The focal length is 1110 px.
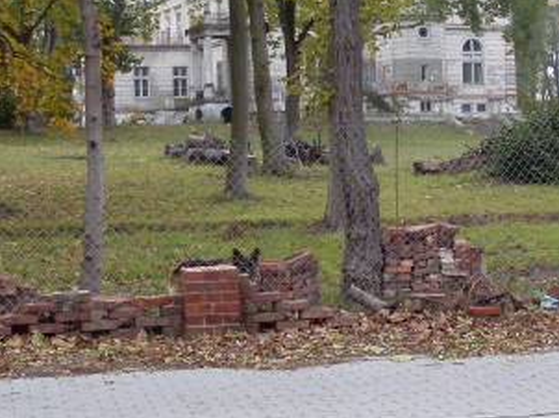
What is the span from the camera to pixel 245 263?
34.7 feet

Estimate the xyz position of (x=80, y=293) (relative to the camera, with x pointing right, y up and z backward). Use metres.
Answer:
(-1.68, -0.71, -9.53)

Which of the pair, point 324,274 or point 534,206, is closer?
point 324,274

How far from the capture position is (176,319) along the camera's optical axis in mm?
9651

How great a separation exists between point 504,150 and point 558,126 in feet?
4.33

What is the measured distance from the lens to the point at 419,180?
25.0 m

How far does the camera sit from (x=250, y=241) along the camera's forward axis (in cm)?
1509

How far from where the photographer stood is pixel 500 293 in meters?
10.4

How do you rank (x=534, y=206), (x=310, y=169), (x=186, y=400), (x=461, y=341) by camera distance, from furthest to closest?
(x=310, y=169) > (x=534, y=206) > (x=461, y=341) > (x=186, y=400)

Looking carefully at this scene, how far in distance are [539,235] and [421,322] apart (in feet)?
20.5

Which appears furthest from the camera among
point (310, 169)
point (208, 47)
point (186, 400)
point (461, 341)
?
point (208, 47)

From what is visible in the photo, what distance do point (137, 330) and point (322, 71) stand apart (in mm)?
3812

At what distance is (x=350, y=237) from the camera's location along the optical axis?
35.9ft

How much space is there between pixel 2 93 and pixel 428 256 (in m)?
14.3

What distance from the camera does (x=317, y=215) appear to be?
18.1m

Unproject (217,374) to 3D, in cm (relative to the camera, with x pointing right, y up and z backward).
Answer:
(-47, -126, -857)

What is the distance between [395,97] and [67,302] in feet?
24.5

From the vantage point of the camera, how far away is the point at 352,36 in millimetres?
10952

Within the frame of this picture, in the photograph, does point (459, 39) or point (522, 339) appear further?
point (459, 39)

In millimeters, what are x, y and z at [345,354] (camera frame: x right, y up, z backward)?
(546, -1199, -9194)

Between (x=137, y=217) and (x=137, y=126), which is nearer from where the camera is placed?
(x=137, y=217)

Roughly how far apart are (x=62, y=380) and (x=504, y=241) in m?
8.43

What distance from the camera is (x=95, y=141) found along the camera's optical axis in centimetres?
1036
